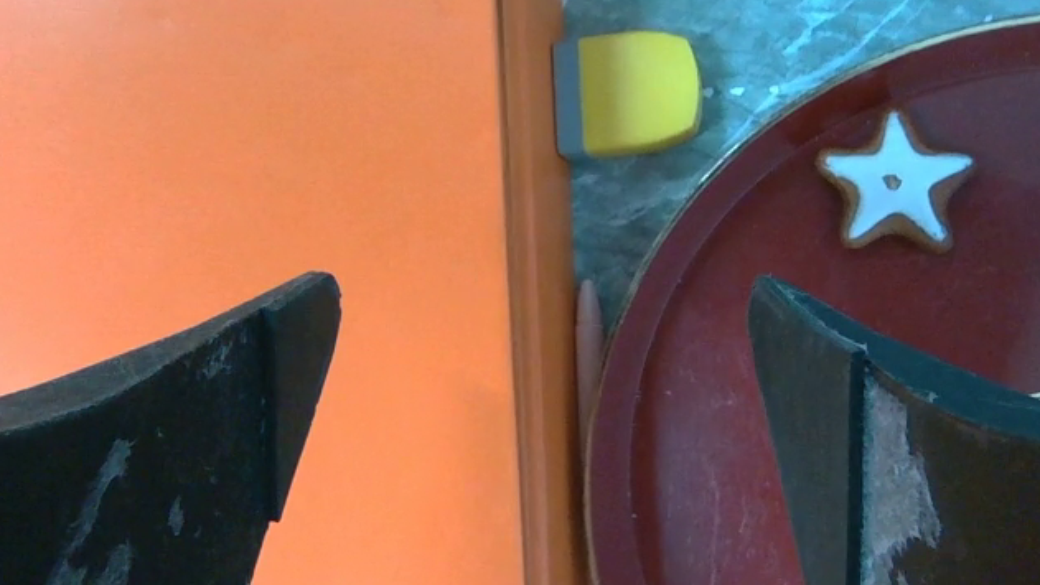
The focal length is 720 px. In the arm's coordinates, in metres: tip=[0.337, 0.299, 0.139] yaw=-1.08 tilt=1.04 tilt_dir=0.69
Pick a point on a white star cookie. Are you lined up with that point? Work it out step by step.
White star cookie: pixel (894, 175)
Spot straight below the gripper: (649, 296)
Gap right in the picture ≈ 0.081 m
Gap up in the picture ≈ 0.039 m
Picture right, in the arm's axes = (cos(yaw), sin(yaw)) = (cos(-1.08), sin(-1.08)) = (0.471, -0.882)
Picture up, in the arm's axes = (-sin(yaw), cos(yaw)) = (0.882, 0.471)
Move = gap right × picture right + gap up × picture up = 0.081 × (0.471, -0.882) + 0.039 × (0.882, 0.471) = (0.073, -0.053) m
Goal = tip + move = (0.337, 0.299) + (0.073, -0.053) = (0.410, 0.246) m
Distance to move = √(0.073² + (-0.053)²) = 0.090 m
Lined up (within 0.02 m)? 0.090 ≥ 0.02, so no
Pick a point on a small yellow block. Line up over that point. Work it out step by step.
Small yellow block: pixel (630, 91)
Spot straight below the gripper: (649, 296)
Gap right in the picture ≈ -0.006 m
Gap up in the picture ≈ 0.072 m
Picture right, in the arm's axes = (cos(yaw), sin(yaw)) = (cos(-1.08), sin(-1.08)) = (0.471, -0.882)
Picture up, in the arm's axes = (-sin(yaw), cos(yaw)) = (0.882, 0.471)
Move = gap right × picture right + gap up × picture up = -0.006 × (0.471, -0.882) + 0.072 × (0.882, 0.471) = (0.061, 0.039) m
Goal = tip + move = (0.337, 0.299) + (0.061, 0.039) = (0.398, 0.338) m
Distance to move = √(0.061² + 0.039²) = 0.072 m
Lined up already (within 0.02 m)? 0.072 ≥ 0.02, so no
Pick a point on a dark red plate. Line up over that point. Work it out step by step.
Dark red plate: pixel (1012, 355)
Spot straight below the gripper: (649, 296)
Gap right in the picture ≈ 0.115 m
Gap up in the picture ≈ -0.018 m
Picture right, in the arm's axes = (cos(yaw), sin(yaw)) = (cos(-1.08), sin(-1.08)) = (0.471, -0.882)
Picture up, in the arm's axes = (-sin(yaw), cos(yaw)) = (0.882, 0.471)
Move = gap right × picture right + gap up × picture up = 0.115 × (0.471, -0.882) + (-0.018) × (0.882, 0.471) = (0.038, -0.110) m
Goal = tip + move = (0.337, 0.299) + (0.038, -0.110) = (0.375, 0.189) m
Distance to move = √(0.038² + (-0.110)²) = 0.116 m
Lined up already (within 0.02 m)? 0.116 ≥ 0.02, so no
